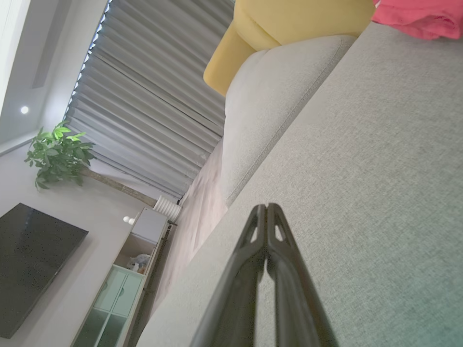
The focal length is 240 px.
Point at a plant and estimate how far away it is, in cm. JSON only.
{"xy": [59, 153], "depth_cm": 271.5}
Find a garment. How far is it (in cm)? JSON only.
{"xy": [452, 17], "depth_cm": 15.1}
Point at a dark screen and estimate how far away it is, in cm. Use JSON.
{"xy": [8, 270], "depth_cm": 184.4}
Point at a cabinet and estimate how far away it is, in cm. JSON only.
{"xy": [119, 293], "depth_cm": 205.1}
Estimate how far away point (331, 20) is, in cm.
58.4
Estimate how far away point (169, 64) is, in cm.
317.6
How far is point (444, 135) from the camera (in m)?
0.152
